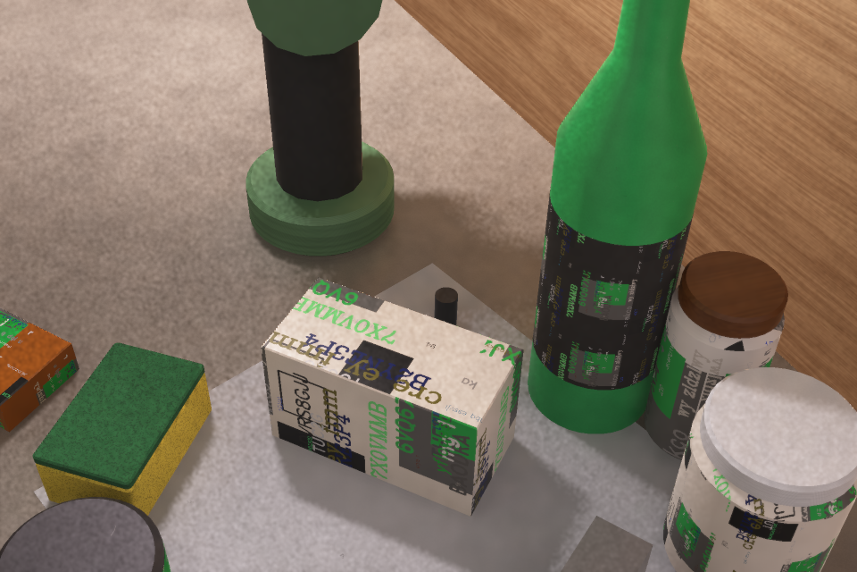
Which one is less deep in the scene, the cap at (446, 305) or the jar at (711, 338)?
The jar
between the spot at (397, 397) and the spot at (187, 111) which is further from camera
The spot at (187, 111)
How far from the camera would you say the sponge at (125, 428) is? I need it in cm.
59.3 centimeters
please estimate depth for the spot at (443, 314)
I need it in cm.
69.9 centimeters
Is the spot at (842, 163) further away from the camera than the spot at (386, 382)?
Yes
